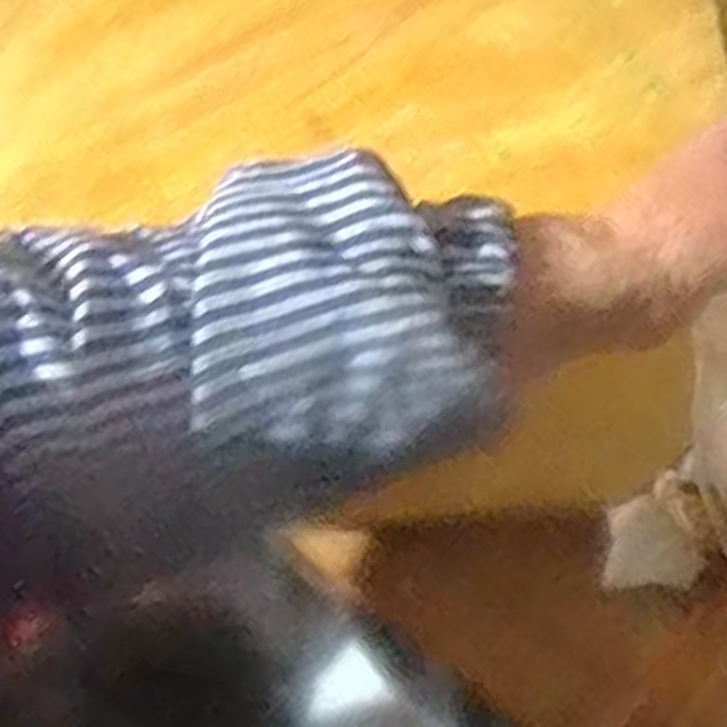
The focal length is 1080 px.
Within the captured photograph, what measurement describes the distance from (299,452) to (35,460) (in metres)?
0.066

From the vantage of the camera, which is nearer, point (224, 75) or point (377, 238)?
point (377, 238)

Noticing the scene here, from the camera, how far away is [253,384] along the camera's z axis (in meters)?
0.294

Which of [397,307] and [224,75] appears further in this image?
[224,75]

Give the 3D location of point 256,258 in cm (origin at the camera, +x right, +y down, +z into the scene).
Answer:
(-2.8, -2.9, 29.7)

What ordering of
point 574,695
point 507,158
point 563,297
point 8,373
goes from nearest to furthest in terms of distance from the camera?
point 8,373 < point 563,297 < point 574,695 < point 507,158

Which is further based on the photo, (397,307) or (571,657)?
(571,657)

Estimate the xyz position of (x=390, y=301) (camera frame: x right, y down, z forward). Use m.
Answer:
(0.008, -0.017, 0.287)

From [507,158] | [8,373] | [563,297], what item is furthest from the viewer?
[507,158]

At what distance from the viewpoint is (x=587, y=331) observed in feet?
1.055

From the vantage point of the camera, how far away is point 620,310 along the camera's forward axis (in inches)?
12.59

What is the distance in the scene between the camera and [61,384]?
11.12 inches

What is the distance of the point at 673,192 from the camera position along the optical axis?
319 millimetres

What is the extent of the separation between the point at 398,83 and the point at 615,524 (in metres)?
0.230

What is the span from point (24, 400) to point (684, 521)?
0.265 m

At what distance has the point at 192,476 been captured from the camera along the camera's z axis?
11.78 inches

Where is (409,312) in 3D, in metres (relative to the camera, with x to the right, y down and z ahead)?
(0.013, -0.014, 0.286)

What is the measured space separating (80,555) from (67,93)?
11.66 inches

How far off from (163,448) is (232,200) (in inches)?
2.77

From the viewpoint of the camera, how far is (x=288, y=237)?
300mm

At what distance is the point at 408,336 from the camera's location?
28.6cm

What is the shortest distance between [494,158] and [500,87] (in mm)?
38

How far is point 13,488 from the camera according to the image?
282 millimetres
